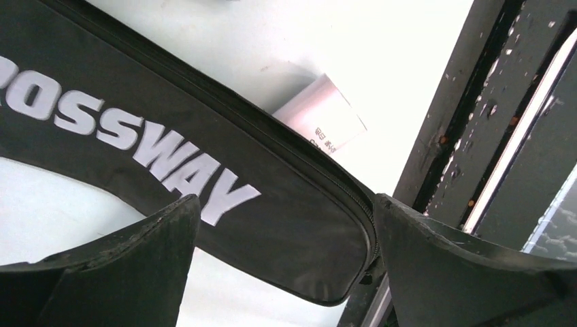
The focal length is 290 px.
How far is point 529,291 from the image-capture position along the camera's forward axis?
5.3 centimetres

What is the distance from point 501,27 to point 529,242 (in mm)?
232

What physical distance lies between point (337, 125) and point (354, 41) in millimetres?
94

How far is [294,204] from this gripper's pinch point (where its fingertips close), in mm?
105

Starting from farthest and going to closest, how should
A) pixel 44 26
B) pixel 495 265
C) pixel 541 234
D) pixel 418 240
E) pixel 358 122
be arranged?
pixel 541 234 → pixel 44 26 → pixel 358 122 → pixel 418 240 → pixel 495 265

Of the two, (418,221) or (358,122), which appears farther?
(358,122)

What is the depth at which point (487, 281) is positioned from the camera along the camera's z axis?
0.209ft

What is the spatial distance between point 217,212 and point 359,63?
0.20 meters

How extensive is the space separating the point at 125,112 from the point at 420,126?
30.0cm

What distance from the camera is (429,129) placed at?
30.2 centimetres

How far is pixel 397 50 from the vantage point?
0.28 metres

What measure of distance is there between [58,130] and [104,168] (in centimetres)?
5.9

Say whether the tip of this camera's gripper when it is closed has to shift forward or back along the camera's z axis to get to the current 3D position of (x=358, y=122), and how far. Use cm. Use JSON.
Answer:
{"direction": "forward", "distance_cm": 10.0}

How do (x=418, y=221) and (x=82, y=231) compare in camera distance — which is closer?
(x=418, y=221)

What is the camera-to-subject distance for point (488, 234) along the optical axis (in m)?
0.32

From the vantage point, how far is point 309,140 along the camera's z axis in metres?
0.25

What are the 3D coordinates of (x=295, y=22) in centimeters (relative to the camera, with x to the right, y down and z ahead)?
(0.5, -13.6, 28.0)

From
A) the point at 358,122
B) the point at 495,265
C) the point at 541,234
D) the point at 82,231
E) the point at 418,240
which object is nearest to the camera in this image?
the point at 495,265

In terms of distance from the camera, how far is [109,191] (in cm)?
34.5

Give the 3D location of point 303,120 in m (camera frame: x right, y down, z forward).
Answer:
(0.012, -0.038, 0.250)

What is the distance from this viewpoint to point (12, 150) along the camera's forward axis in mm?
333

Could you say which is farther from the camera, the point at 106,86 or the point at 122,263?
the point at 106,86

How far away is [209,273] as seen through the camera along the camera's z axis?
37.4 cm

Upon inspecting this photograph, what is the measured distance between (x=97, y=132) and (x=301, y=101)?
220 millimetres

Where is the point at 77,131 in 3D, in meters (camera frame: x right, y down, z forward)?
(-0.227, -0.035, 0.309)

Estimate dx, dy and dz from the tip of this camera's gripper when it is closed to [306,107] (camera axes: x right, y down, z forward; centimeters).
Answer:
(1.6, -6.6, 9.9)

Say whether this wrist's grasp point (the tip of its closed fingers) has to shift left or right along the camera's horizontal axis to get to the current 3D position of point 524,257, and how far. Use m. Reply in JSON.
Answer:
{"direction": "right", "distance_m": 0.059}
